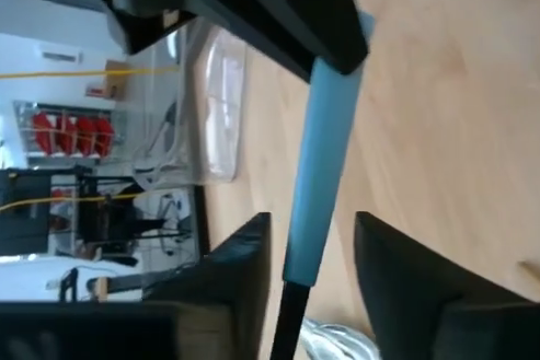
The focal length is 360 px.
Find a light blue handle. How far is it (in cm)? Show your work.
Position in the image: (334, 88)
Edges: (300, 283), (337, 72)
Span in the image = sqrt((337 - 300)**2 + (283 - 72)**2) = 214 px
True span ~ 5.9 cm
Distance = focal length * true span / span in the image = 360 * 5.9 / 214 = 9.9 cm
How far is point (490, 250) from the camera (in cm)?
18.1
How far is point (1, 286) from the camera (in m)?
3.532
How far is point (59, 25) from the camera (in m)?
4.529
